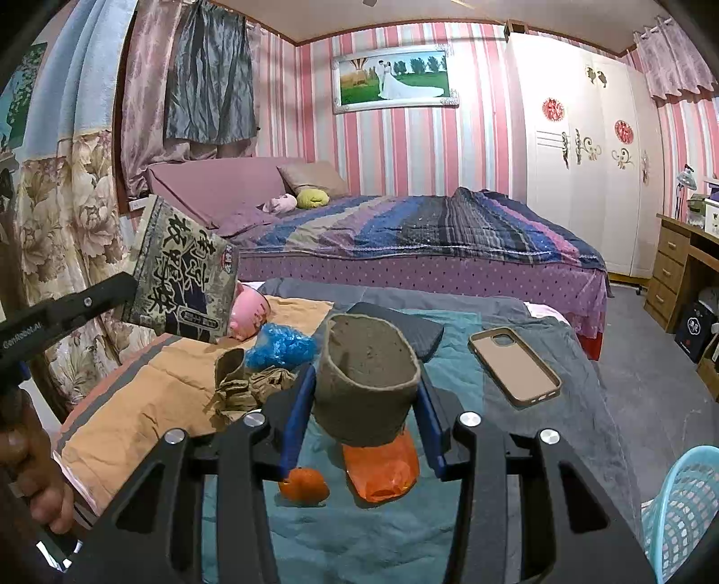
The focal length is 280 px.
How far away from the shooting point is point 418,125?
94.19 inches

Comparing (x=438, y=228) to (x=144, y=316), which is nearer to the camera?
(x=144, y=316)

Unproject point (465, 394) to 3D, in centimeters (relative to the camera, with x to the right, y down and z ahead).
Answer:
(12.0, 11.3, 28.5)

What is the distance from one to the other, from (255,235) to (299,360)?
1059 millimetres

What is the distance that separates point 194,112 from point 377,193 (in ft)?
6.59

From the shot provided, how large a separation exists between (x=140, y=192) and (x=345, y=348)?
6.117 feet

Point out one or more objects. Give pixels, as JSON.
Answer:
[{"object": "turquoise mesh basket", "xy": [683, 508]}, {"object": "grey-brown cardboard cup", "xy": [366, 382]}]

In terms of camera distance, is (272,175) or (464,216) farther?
(272,175)

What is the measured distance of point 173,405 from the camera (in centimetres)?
27.3

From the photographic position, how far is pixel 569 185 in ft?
5.35

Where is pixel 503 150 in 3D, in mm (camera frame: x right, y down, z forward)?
(1418, -1439, 2212)

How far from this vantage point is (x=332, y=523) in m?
0.16

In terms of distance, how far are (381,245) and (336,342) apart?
0.90m

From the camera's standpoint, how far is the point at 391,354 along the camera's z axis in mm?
116

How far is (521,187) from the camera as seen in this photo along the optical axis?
80.04 inches

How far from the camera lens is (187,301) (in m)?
0.18

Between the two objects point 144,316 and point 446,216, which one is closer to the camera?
point 144,316

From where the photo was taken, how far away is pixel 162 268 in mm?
162
